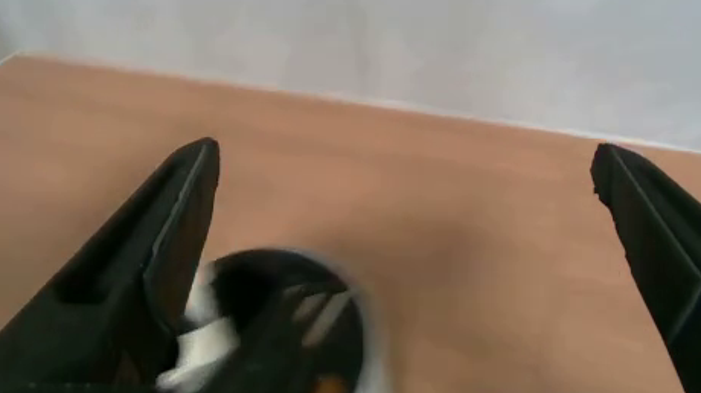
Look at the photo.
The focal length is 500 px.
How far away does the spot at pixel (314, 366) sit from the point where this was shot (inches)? 11.5 inches
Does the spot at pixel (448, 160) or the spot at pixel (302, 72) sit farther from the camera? The spot at pixel (302, 72)
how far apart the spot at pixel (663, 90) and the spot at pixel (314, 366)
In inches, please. 21.8 inches
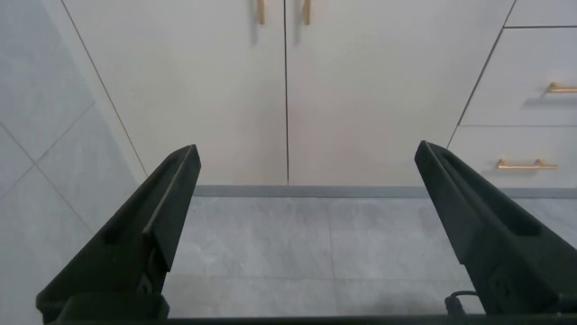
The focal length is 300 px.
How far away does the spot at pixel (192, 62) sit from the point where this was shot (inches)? 23.4 inches
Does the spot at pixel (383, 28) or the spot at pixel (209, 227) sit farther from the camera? The spot at pixel (209, 227)
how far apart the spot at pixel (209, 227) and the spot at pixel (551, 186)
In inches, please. 41.0 inches
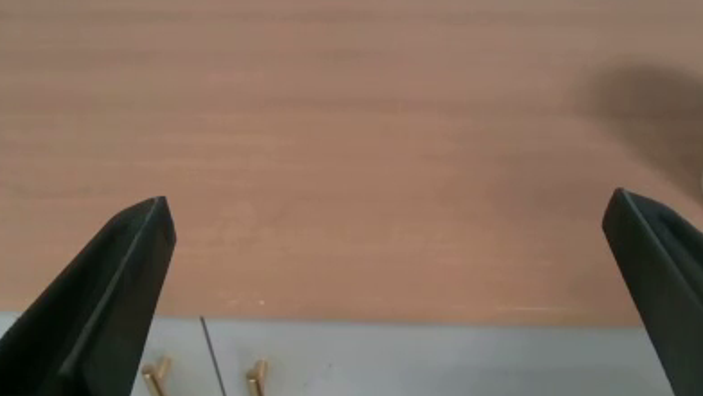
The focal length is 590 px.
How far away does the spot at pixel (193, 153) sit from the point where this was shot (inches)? 20.5 inches
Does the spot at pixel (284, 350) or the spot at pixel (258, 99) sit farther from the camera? The spot at pixel (258, 99)
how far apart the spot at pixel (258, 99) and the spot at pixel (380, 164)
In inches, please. 6.4 inches
